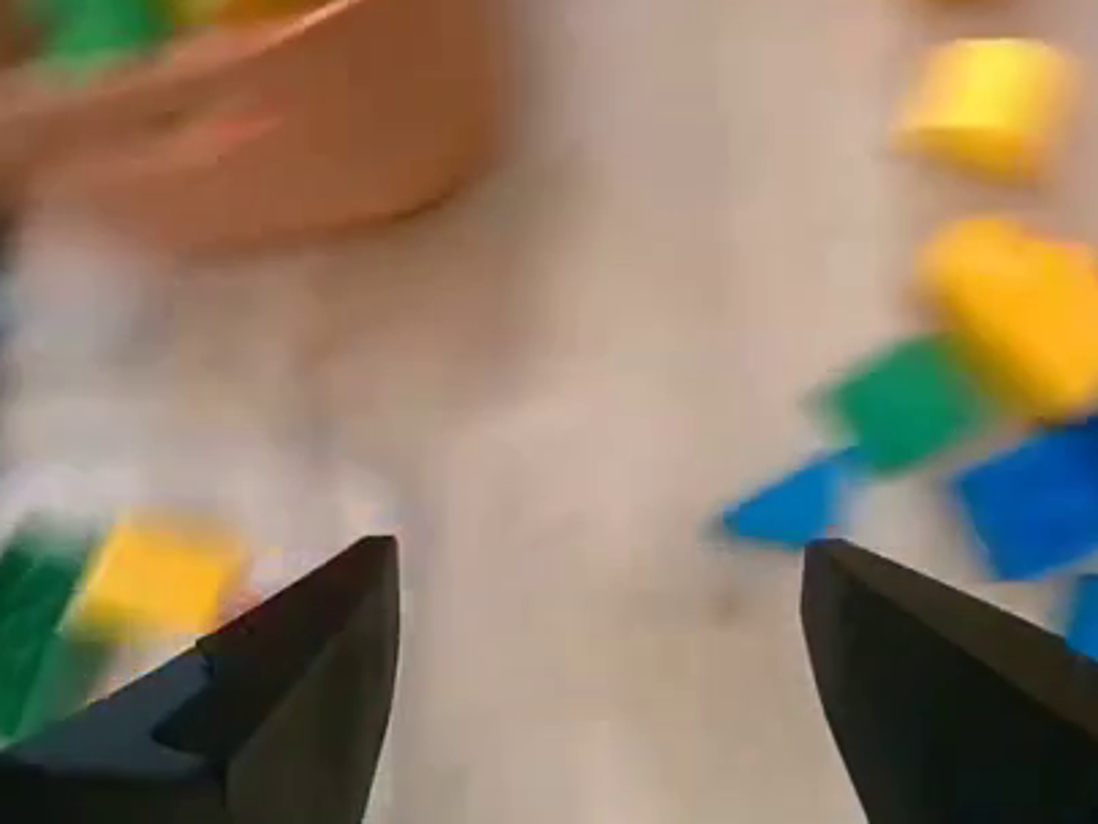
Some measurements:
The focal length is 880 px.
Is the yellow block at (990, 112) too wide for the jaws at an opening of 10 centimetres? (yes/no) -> No
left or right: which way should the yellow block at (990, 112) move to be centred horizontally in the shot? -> Left
